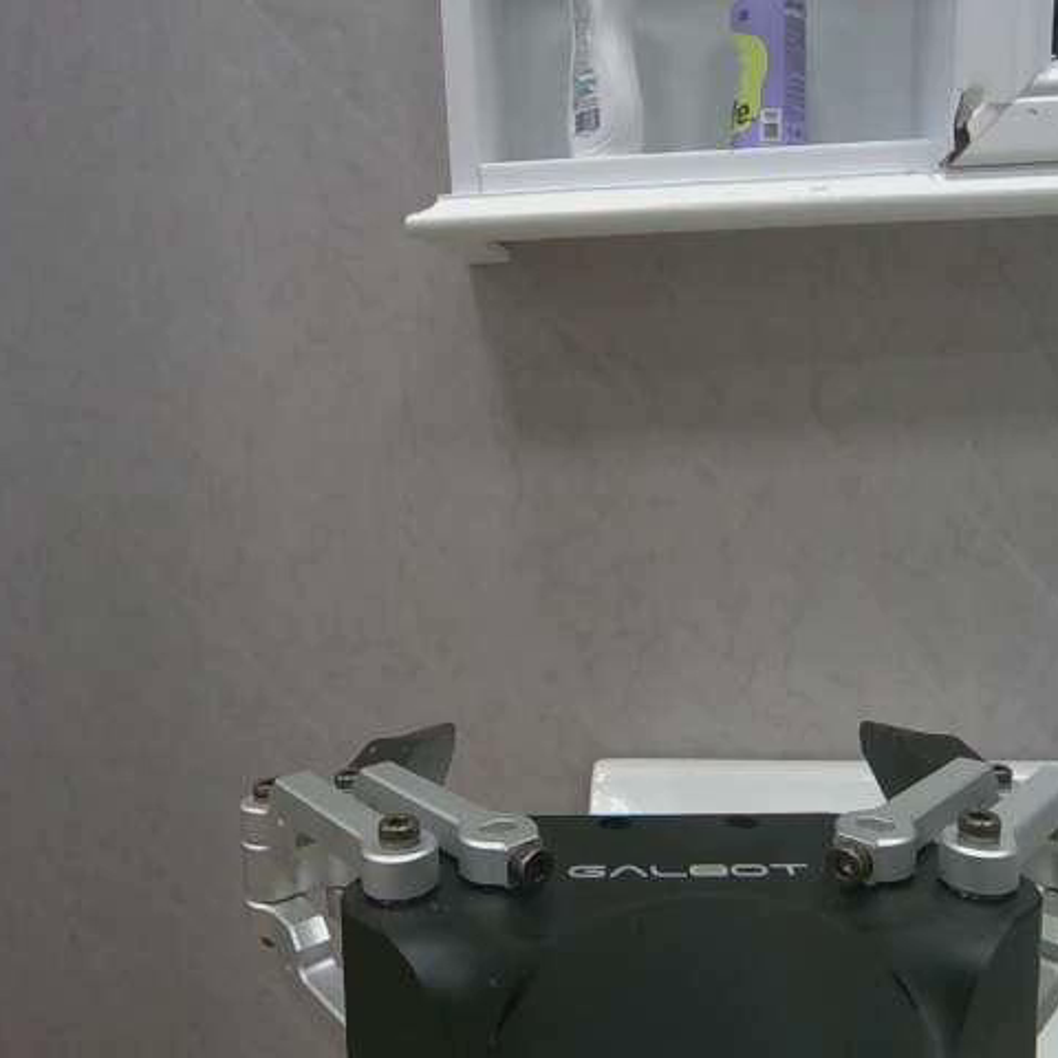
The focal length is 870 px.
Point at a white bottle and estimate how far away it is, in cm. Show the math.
Pixel: (602, 104)
Opposite edges: (571, 79), (638, 79)
Apparent span = 638 - 571 = 67 px
Physical span ≈ 3.8 cm
Depth = focal length · physical span / apparent span = 870 · 3.8 / 67 = 49.3 cm
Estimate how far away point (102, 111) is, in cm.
61.5
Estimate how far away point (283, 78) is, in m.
0.60
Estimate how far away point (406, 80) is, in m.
0.59
